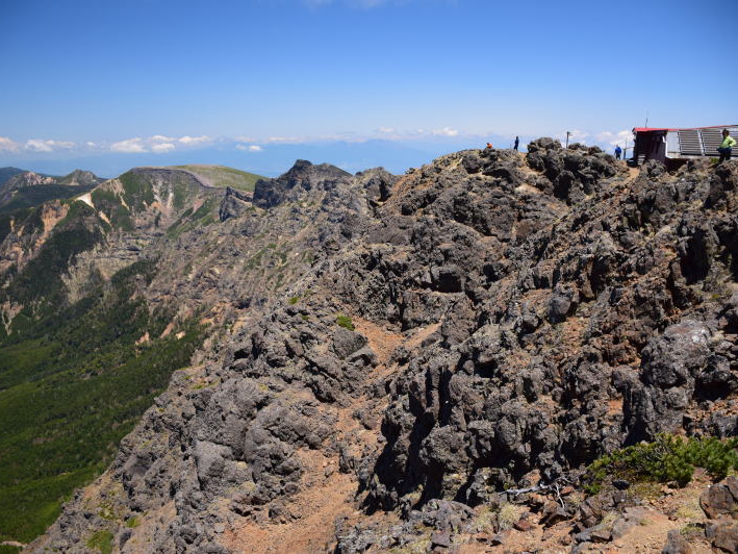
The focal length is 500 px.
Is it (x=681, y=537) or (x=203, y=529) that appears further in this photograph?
(x=203, y=529)

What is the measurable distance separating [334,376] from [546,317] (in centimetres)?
1924

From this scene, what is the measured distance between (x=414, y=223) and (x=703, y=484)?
33.2m

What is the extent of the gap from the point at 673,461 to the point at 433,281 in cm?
2693

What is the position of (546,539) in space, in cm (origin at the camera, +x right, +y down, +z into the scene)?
(562, 831, 1608)

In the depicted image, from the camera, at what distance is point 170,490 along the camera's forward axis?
145ft

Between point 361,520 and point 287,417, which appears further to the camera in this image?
point 287,417

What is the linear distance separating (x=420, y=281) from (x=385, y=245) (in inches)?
217

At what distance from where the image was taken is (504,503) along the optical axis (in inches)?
750

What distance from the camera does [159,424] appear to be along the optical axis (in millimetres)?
53995

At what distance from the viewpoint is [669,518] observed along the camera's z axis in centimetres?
1445

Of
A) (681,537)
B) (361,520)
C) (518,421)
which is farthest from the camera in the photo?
(361,520)

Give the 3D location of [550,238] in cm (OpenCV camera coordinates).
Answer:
(1193, -250, 3356)

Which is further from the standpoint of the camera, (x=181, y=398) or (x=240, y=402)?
(x=181, y=398)

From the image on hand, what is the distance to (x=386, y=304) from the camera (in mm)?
43484

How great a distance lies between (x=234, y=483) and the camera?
34.8m

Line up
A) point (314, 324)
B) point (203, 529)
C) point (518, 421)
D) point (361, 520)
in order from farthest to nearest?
point (314, 324), point (203, 529), point (361, 520), point (518, 421)

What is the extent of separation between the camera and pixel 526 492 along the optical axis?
19.0 meters

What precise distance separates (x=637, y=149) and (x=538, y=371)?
25712 millimetres

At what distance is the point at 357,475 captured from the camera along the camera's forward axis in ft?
107

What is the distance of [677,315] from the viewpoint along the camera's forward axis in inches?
805

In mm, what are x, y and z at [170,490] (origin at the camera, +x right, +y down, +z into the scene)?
(-17711, 19058, 44164)

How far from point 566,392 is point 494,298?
12.7 metres
